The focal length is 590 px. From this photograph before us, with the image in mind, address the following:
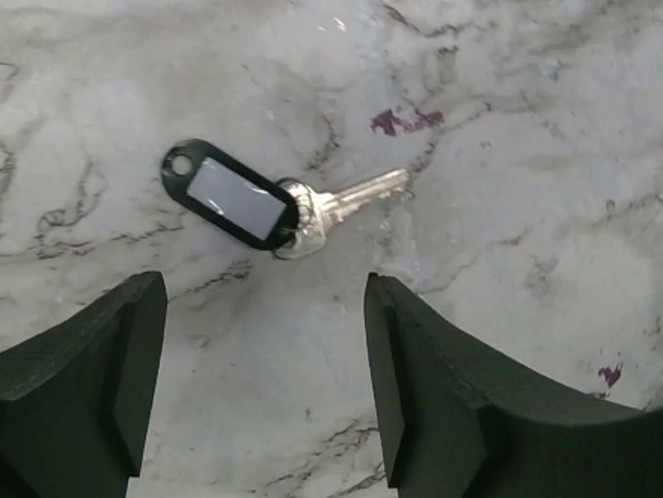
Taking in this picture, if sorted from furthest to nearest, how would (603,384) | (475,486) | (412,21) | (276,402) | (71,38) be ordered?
(603,384)
(276,402)
(412,21)
(71,38)
(475,486)

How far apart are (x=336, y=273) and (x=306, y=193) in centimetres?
3.0

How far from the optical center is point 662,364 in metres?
0.246

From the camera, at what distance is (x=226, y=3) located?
0.179m

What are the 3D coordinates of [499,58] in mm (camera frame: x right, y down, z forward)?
(57, -65, 202)

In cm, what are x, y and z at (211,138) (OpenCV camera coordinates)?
(-3.9, -3.6, 18.7)

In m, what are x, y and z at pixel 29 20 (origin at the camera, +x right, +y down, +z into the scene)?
(-0.091, -0.069, 0.167)

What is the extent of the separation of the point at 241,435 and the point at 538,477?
0.570 feet

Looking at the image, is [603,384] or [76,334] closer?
[76,334]

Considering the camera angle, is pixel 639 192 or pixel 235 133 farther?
pixel 639 192

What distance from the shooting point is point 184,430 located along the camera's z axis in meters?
0.208

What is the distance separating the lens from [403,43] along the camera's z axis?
0.194 metres

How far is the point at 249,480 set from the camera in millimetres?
218

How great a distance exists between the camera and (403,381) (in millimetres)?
111

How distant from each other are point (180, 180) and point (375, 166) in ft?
0.215

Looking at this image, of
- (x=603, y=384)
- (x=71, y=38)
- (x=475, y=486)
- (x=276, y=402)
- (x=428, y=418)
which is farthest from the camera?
(x=603, y=384)

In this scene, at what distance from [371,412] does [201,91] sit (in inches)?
5.09

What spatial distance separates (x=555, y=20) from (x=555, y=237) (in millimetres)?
77

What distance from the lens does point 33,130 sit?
175 mm

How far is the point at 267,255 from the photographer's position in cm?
20.0

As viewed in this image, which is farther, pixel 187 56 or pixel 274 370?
pixel 274 370

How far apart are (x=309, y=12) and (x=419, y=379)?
132 millimetres

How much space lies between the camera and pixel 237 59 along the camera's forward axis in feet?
0.601
